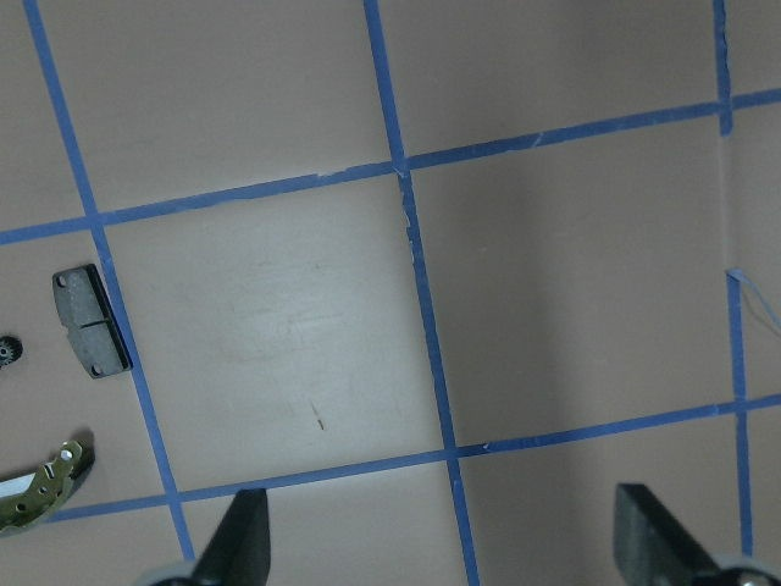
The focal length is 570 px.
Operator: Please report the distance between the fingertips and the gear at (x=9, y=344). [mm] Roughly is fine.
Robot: Approximately 431 mm
